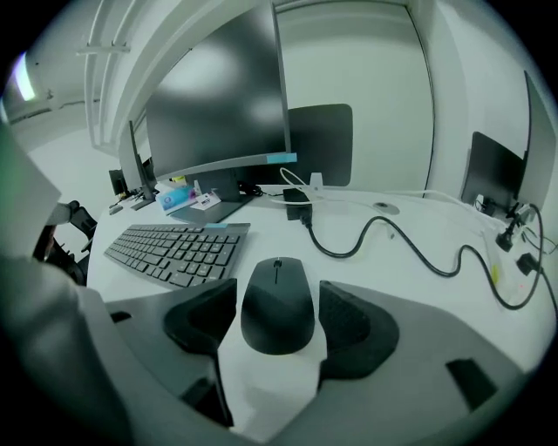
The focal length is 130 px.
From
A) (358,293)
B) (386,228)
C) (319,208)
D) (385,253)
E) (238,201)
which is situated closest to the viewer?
(358,293)

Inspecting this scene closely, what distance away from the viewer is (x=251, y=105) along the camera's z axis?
0.163 meters

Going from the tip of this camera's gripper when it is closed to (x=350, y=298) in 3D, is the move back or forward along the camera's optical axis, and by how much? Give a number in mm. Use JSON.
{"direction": "back", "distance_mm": 51}

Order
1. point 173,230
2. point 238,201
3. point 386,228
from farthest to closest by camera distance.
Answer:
point 238,201 > point 173,230 > point 386,228

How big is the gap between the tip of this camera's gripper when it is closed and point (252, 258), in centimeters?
8.3

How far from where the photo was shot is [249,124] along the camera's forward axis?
17.9 centimetres

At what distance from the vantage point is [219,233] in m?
0.204

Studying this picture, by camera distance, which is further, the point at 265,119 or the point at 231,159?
the point at 231,159

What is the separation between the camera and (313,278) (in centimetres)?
14.3

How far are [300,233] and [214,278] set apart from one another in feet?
0.481

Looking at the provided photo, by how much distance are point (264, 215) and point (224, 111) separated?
221 mm

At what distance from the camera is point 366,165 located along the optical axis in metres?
0.358

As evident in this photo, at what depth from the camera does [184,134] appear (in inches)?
9.45

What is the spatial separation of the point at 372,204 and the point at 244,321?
1.157 ft

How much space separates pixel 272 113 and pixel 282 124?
0.88 inches

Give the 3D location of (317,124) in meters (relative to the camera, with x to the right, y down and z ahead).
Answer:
(0.106, -0.260, 0.311)

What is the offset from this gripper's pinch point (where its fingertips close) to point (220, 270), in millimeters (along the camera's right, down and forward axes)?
(-64, 10, 38)

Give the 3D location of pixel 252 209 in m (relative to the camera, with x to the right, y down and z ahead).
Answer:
(-0.068, -0.022, 0.328)

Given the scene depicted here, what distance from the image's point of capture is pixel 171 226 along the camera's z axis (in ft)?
0.797

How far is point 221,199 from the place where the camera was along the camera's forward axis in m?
0.385

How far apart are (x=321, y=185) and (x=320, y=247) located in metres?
0.273

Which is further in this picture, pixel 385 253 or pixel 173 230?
pixel 173 230

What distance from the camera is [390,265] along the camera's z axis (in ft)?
0.448

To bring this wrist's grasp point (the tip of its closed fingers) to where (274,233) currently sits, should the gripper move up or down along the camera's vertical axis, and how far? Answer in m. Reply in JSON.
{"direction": "up", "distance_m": 0.026}

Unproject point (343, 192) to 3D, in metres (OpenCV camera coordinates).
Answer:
(0.194, -0.076, 0.374)

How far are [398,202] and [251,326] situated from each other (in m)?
0.415

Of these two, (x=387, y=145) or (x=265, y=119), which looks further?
(x=387, y=145)
